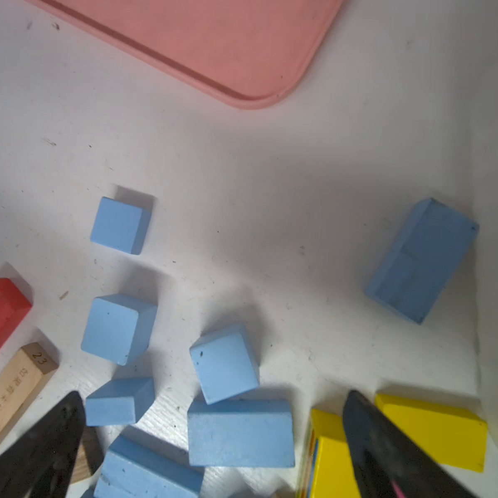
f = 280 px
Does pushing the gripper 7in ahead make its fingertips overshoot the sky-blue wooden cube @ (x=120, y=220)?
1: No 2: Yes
2: Yes
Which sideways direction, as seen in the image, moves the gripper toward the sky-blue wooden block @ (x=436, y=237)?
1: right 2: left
1: right
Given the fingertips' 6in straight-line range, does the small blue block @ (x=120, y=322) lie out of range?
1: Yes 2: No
2: No
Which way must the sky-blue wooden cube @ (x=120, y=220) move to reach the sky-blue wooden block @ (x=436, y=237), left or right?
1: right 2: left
1: right
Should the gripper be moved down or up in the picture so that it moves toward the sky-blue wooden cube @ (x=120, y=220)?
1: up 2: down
1: up
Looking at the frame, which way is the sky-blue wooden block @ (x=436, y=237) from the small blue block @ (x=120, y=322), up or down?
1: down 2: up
2: up
